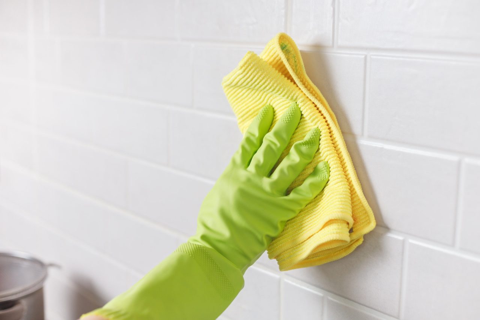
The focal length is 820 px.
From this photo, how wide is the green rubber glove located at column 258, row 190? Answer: 92 millimeters
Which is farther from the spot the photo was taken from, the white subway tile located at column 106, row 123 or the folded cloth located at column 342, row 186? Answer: The white subway tile
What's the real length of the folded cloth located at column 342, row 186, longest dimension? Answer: 246 millimeters
